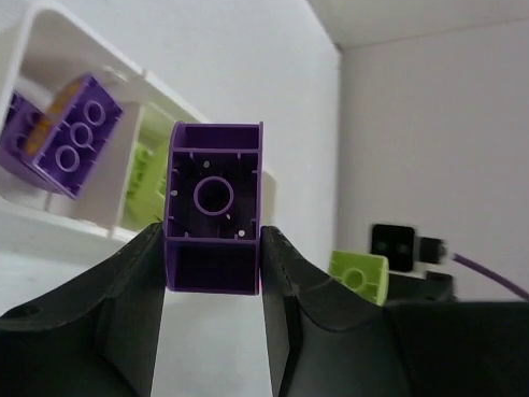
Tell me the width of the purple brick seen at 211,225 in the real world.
3.2 centimeters
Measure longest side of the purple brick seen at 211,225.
6.0 centimeters
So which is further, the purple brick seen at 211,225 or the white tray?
the white tray
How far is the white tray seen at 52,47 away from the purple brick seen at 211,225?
13.9 centimeters
